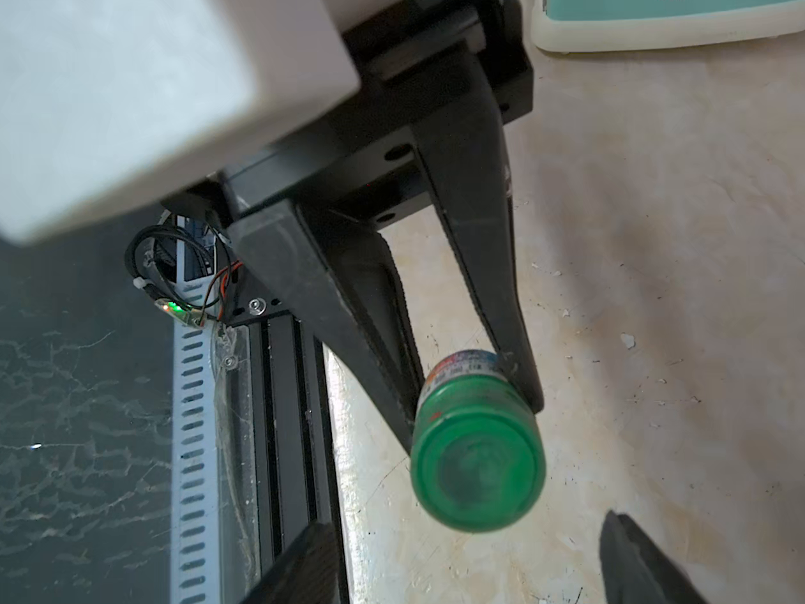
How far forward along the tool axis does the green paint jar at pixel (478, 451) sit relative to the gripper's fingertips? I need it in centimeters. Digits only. 1.3
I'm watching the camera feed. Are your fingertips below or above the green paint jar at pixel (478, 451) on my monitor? below
